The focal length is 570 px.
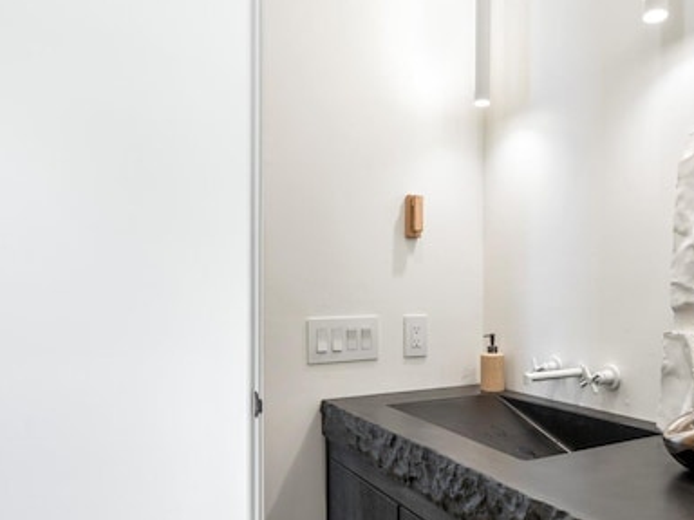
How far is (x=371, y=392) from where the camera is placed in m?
1.64

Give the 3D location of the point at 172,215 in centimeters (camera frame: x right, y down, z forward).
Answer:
(-82, -21, 295)

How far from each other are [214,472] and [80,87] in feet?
6.20

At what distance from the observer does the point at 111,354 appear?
109 inches

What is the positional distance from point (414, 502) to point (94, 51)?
252cm

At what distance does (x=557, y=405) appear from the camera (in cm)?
140

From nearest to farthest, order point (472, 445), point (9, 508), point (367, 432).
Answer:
point (472, 445) → point (367, 432) → point (9, 508)

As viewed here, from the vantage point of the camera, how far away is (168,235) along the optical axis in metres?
2.93

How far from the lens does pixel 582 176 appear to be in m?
1.39

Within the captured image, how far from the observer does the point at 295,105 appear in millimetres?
1622

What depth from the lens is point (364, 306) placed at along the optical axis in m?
1.65

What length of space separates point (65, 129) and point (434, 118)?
69.7 inches

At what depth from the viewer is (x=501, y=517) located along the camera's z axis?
80 centimetres

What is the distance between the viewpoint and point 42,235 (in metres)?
2.67

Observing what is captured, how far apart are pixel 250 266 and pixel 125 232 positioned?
1435 millimetres

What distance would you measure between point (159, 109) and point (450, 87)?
1.67 m

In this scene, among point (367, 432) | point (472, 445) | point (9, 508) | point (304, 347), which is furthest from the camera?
point (9, 508)

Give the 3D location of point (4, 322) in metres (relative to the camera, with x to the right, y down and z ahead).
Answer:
(-1.38, 0.26, 2.59)

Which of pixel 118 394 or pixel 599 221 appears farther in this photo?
pixel 118 394

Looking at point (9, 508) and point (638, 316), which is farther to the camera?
point (9, 508)

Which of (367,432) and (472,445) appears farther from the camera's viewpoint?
(367,432)

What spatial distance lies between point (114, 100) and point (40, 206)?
581 mm

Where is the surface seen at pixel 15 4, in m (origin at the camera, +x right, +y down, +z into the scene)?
(-1.35, -1.05, 2.67)
